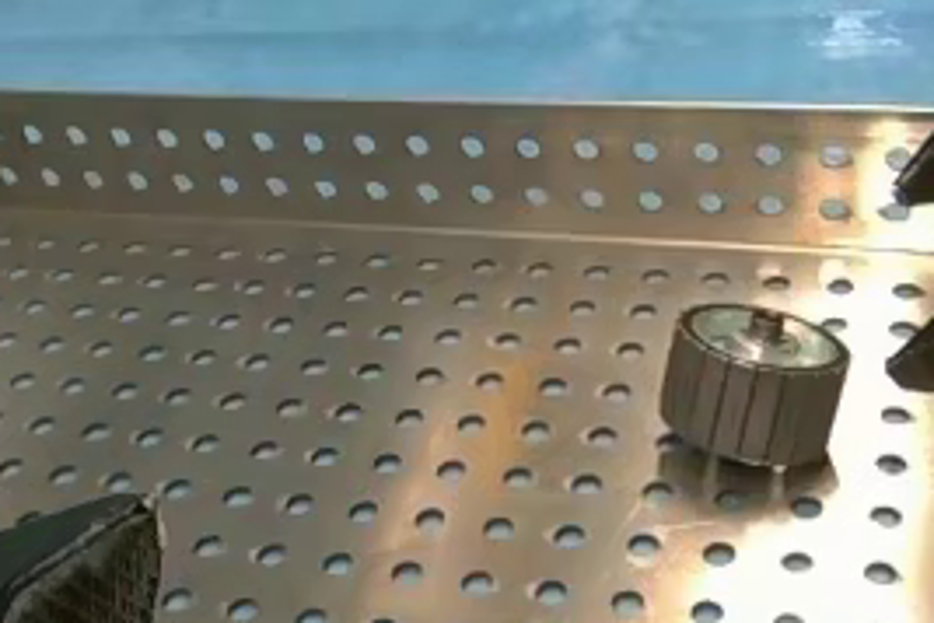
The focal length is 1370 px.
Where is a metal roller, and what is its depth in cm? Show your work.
Pixel: (757, 376)
Endpoints: (671, 364), (837, 405)
Span in the image = sqrt((837 - 671)^2 + (405 - 364)^2) = 171 px
Real span ≈ 3.2 cm
Distance = focal length * real span / span in the image = 1370 * 3.2 / 171 = 25.6 cm
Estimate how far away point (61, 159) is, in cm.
36.9
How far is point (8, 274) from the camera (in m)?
0.353
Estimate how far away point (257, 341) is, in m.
0.315
